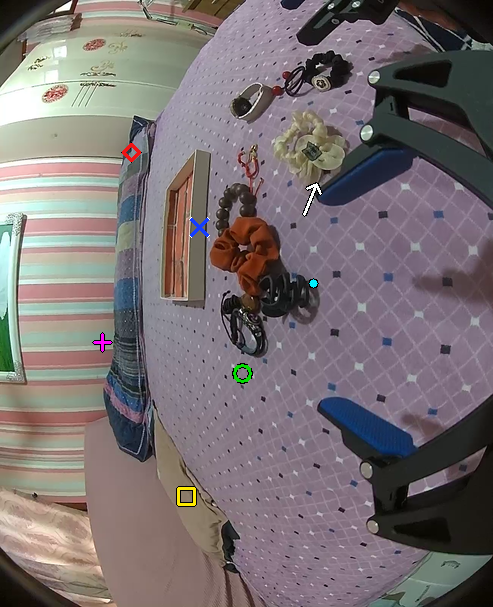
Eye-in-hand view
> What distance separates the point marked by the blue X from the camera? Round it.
roughly 43 centimeters
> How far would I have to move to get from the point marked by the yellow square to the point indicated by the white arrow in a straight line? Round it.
roughly 94 centimeters
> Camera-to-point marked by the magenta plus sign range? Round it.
roughly 159 centimeters
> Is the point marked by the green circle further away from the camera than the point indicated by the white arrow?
yes
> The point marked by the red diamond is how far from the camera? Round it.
roughly 129 centimeters
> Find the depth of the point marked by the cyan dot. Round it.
roughly 22 centimeters
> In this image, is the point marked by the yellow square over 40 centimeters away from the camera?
yes
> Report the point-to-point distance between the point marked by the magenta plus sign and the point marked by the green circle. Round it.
roughly 172 centimeters
